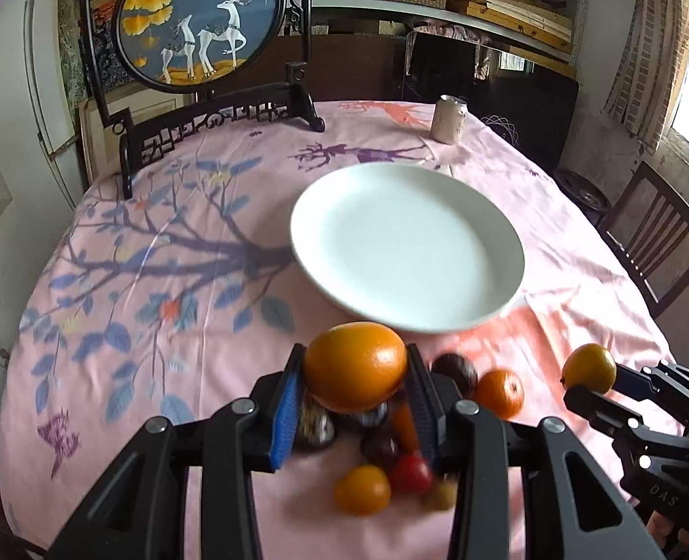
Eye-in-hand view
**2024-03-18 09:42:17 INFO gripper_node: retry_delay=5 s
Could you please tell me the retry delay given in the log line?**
5 s

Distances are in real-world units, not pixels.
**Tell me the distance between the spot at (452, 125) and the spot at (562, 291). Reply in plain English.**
roughly 375 mm

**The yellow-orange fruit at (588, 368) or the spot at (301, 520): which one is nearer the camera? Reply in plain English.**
The yellow-orange fruit at (588, 368) is closest.

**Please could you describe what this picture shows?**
A gripper holds an orange fruit above a table with a pink patterned cloth, where there are a large pale plate, a pile of assorted fruit, a can and a decorative framed picture, while another gripper holds a fruit at the right.

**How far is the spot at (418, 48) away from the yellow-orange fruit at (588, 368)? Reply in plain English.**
Roughly 1257 mm.

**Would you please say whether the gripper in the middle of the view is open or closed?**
It is closed around an orange fruit.

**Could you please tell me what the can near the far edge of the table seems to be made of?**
Metal

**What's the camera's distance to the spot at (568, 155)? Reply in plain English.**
It's 1198 mm away.

